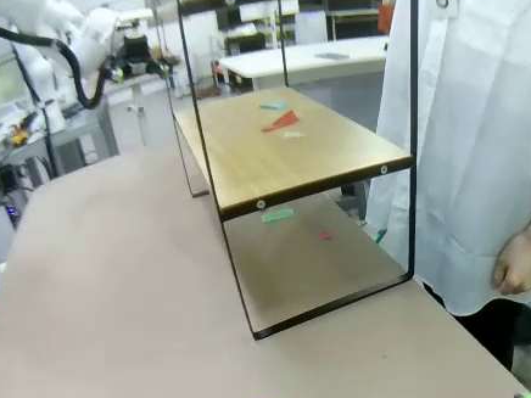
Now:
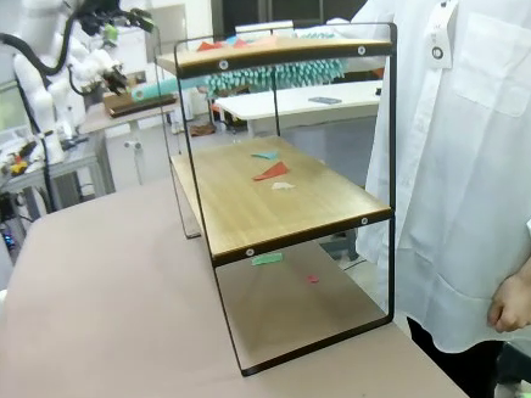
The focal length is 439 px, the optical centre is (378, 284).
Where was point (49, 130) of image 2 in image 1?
[49, 99]
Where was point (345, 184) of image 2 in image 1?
[360, 132]
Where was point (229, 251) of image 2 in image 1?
[238, 203]
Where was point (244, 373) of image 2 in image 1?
[256, 335]
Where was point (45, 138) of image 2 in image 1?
[46, 107]
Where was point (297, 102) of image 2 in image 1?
[304, 59]
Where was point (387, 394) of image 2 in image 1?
[410, 356]
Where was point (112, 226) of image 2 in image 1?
[115, 189]
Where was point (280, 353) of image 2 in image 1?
[294, 314]
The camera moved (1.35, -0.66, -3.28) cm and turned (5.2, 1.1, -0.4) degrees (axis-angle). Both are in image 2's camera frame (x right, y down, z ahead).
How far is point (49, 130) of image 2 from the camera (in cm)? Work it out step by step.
Same point in image 1: (49, 99)
Lens distortion: too large to triangulate
Depth ~ 168.9 cm
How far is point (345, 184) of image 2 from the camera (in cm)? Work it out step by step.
Same point in image 1: (360, 132)
Lens distortion: too large to triangulate
Depth ~ 54.5 cm
